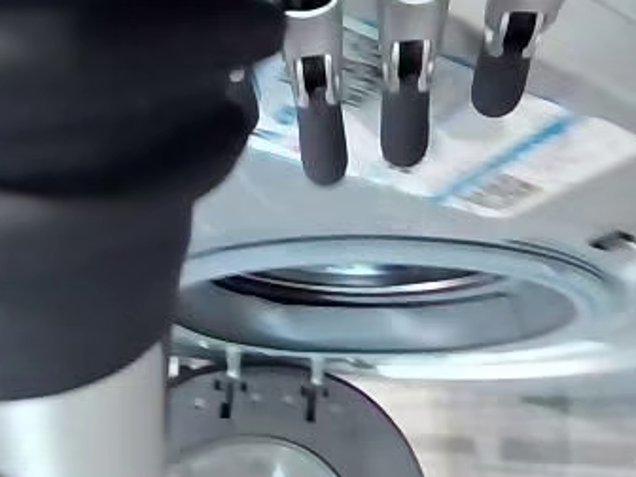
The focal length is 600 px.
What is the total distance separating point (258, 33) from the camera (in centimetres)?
6.2

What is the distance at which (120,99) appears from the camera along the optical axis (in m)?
0.05

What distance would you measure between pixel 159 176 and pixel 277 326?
1.555 feet

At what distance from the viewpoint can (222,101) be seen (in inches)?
2.53

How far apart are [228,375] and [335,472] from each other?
0.440 feet

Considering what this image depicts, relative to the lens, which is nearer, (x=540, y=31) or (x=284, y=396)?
(x=540, y=31)

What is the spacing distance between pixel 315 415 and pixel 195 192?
1.767ft

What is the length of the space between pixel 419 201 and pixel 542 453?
0.69 metres

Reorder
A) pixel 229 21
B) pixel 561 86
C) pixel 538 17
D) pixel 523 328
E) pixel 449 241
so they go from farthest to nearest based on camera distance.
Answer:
pixel 523 328, pixel 449 241, pixel 561 86, pixel 538 17, pixel 229 21

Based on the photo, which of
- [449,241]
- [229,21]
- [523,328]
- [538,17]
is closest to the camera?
[229,21]

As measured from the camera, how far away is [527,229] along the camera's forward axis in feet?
1.01

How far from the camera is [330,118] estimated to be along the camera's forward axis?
0.579 ft

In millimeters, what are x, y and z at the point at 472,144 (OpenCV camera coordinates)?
(64, -39, 248)

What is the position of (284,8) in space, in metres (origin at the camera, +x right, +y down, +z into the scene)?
(-0.008, -0.055, 0.142)

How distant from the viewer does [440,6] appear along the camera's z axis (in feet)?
0.47

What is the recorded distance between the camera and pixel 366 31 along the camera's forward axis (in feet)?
0.64

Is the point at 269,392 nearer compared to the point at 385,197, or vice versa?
the point at 385,197

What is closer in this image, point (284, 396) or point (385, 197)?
point (385, 197)

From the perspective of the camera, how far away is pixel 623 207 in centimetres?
28.3

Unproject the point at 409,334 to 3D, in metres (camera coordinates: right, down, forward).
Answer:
(0.081, 0.084, 0.535)

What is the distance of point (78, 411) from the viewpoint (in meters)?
0.07

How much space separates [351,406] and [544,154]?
40.6 centimetres
